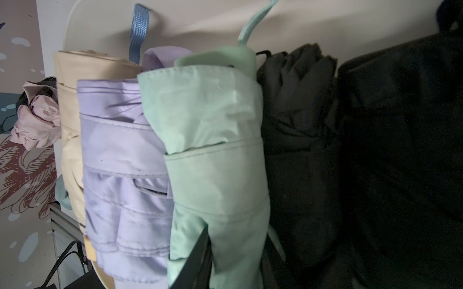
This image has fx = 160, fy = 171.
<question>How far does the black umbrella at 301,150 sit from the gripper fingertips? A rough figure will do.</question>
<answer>Estimated at 2 inches.</answer>
